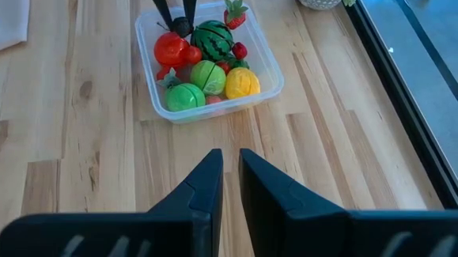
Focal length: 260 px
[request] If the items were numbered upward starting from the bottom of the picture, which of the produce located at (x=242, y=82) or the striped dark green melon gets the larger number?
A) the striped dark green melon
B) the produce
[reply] A
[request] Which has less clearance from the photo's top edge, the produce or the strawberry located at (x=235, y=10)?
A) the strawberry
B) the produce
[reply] A
